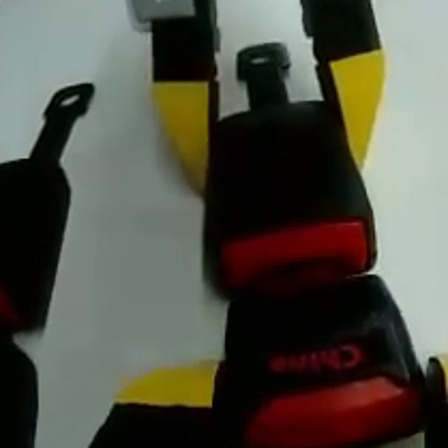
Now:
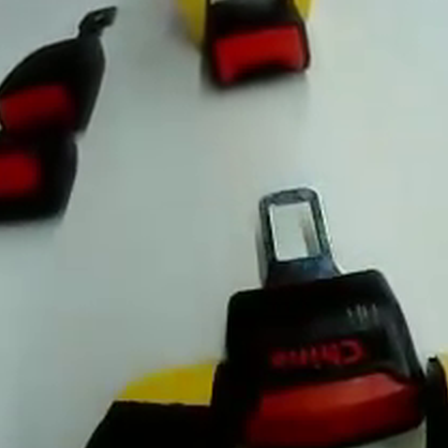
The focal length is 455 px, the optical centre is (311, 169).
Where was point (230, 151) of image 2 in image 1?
hidden
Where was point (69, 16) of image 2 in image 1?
[37, 86]
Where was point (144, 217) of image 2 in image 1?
out of view
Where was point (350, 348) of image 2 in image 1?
on the gripper
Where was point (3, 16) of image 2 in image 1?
out of view
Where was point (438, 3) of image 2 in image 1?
out of view
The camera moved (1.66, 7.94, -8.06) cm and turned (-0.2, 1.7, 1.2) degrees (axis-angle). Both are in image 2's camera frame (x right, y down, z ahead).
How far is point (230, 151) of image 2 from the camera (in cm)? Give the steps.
Same point in image 1: hidden, so can't triangulate
Estimated depth ≈ 19.8 cm
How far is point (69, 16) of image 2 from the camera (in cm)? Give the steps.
Same point in image 1: (37, 86)
Lens distortion: too large to triangulate
Estimated depth ≈ 33.4 cm
